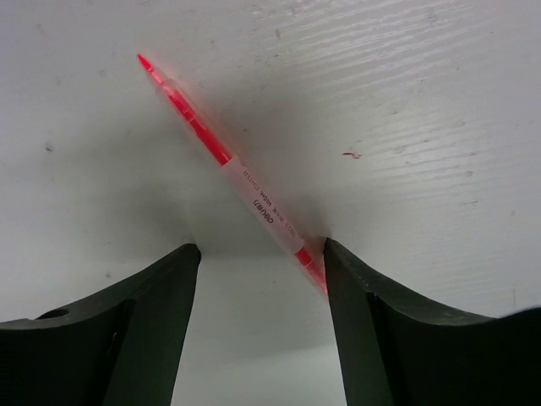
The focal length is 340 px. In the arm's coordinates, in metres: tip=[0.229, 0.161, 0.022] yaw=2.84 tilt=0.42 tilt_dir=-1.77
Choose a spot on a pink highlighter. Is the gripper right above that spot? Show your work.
Pink highlighter: pixel (262, 205)
Where the gripper would land: (260, 247)
Gap right in the picture ≈ 0.002 m
Gap up in the picture ≈ 0.021 m
Picture right, in the arm's axes = (cos(yaw), sin(yaw)) = (cos(2.84), sin(2.84)) = (-0.955, 0.297)
Picture up, in the arm's axes = (-sin(yaw), cos(yaw)) = (-0.297, -0.955)
Move = gap right × picture right + gap up × picture up = 0.002 × (-0.955, 0.297) + 0.021 × (-0.297, -0.955) = (-0.008, -0.019) m
Goal = tip + move = (0.229, 0.161) + (-0.008, -0.019) = (0.221, 0.142) m
Distance to move = √((-0.008)² + (-0.019)²) = 0.021 m
Lined up (within 0.02 m)? 0.021 ≥ 0.02, so no
